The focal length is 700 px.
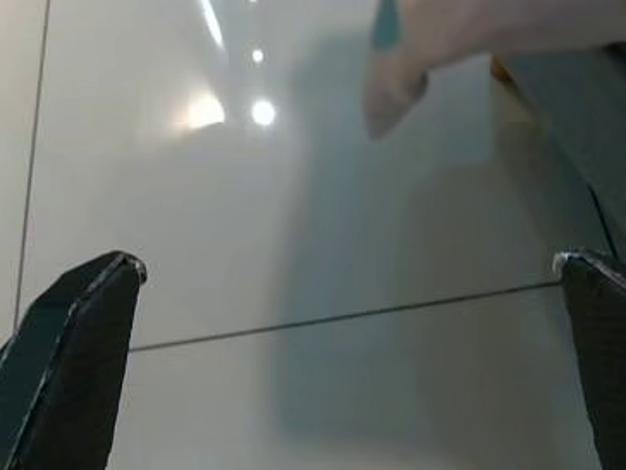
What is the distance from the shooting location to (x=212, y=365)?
2.183 ft

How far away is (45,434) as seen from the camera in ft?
0.245

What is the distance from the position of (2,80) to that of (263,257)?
41.3 cm

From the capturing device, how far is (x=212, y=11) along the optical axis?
825mm

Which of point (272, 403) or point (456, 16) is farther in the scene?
point (272, 403)

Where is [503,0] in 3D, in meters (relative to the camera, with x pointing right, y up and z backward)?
(0.072, 0.088, -0.261)

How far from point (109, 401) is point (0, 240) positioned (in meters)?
0.728

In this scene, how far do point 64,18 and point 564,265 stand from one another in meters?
0.871

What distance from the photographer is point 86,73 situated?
81.8cm

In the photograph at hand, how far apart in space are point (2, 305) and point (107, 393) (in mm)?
706

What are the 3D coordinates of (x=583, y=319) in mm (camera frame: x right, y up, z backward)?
(40, -12, -105)

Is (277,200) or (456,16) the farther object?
(277,200)

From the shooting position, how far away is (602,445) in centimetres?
9.8

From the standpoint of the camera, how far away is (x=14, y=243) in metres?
0.751

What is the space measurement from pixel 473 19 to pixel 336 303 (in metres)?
0.423

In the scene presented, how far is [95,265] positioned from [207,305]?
0.588 m

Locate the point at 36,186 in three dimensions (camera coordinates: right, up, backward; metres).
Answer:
(-0.307, 0.054, -0.771)

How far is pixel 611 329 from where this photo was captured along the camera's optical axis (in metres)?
0.095

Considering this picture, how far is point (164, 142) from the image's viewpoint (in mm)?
770

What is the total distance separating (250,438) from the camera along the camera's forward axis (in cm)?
62.8
